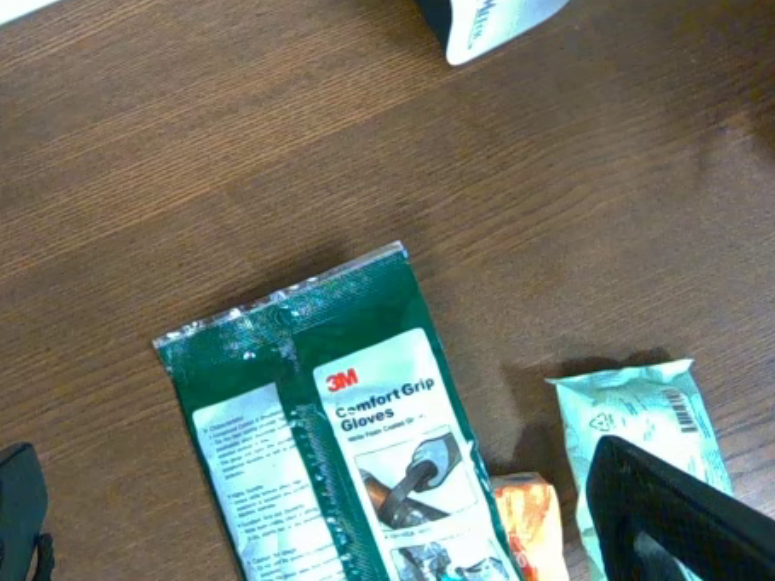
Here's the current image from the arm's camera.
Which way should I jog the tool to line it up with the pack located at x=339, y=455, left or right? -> Right!
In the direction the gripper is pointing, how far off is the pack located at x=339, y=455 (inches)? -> 5.3 in or so.
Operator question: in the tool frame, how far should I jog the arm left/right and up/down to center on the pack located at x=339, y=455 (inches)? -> It's 0.4 in right and 5.0 in down in the gripper's frame.
